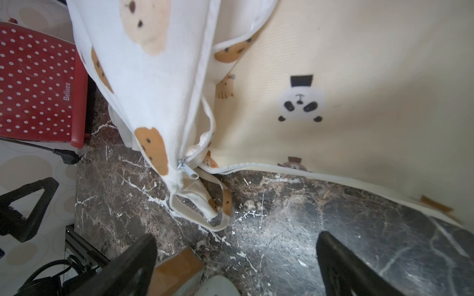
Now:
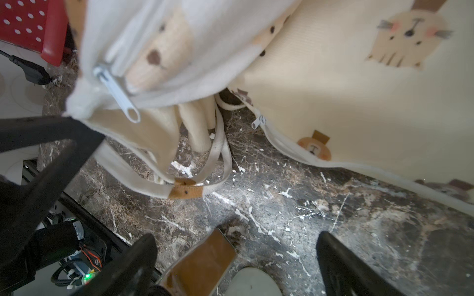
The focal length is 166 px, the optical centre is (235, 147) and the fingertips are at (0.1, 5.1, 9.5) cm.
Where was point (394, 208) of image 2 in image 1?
[295, 193]
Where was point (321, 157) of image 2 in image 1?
[212, 166]
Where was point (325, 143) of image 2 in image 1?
[210, 155]
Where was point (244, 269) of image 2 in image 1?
[211, 278]
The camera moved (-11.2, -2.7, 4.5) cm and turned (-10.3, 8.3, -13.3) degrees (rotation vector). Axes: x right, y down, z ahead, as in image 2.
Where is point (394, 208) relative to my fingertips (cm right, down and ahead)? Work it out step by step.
In image 1: (295, 193)
Lens distortion: small
With the camera's turn undone = (295, 193) rotated by (10.3, -8.3, 13.3) degrees = (260, 170)
Shift in x = 260 − 394 = -134 px
Pixels from centre = 260 − 235 = 25 px
Depth = (focal length × move right − pixels from centre × move ahead) / shift = (166 × (-11.2) − 25 × 4.5) / (-134) = (-1859.2 − 112.5) / (-134) = -1971.7 / (-134) = 14.7 cm
Right of the camera ≈ 14.1 cm
Down from the camera ≈ 5.1 cm
From the fingertips = (right, down, depth) − fingertips = (14.1, 5.1, 14.7) − (0.1, 5.1, 9.5) = (14.0, 0.0, 5.2) cm
If I closed now, would that point be between the fingertips? no
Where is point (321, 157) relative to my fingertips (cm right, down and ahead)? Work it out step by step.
In image 1: (212, 166)
Lens distortion: small
With the camera's turn undone = (212, 166) rotated by (10.3, -8.3, 13.3) degrees = (187, 128)
Shift in x = 187 − 321 = -134 px
Pixels from centre = 187 − 235 = -48 px
Depth = (focal length × move right − pixels from centre × move ahead) / shift = (166 × (-11.2) − (-48) × 4.5) / (-134) = (-1859.2 − (-216)) / (-134) = -1643.2 / (-134) = 12.3 cm
Right of the camera = (x − centre x) × depth / focal length = (321 − 235) × 12.3 / 166 = 6.4 cm
Down from the camera = (y − centre y) × depth / focal length = (157 − 147) × 12.3 / 166 = 0.7 cm
From the fingertips = (right, down, depth) − fingertips = (6.4, 0.7, 12.3) − (0.1, 5.1, 9.5) = (6.3, -4.4, 2.8) cm
If I closed now, would that point be between the fingertips? no
